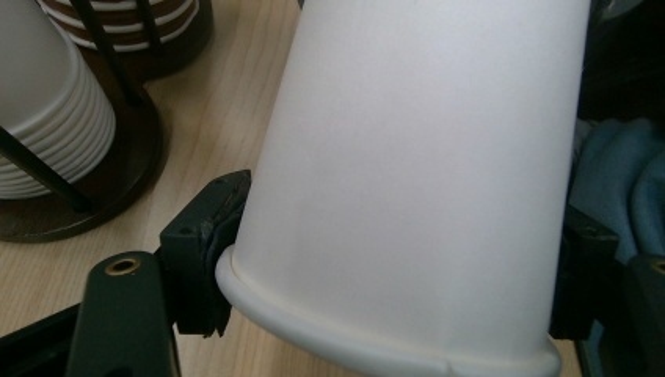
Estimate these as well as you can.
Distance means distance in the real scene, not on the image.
| est. distance the spot at pixel (x=43, y=107) to the spot at pixel (x=623, y=192) | 31cm. |
| est. distance the spot at pixel (x=148, y=150) to the spot at pixel (x=55, y=283) | 8cm. |
| est. distance the spot at pixel (x=215, y=255) to the spot at pixel (x=574, y=248) | 6cm. |
| distance from camera to the spot at pixel (x=32, y=150) | 14cm. |
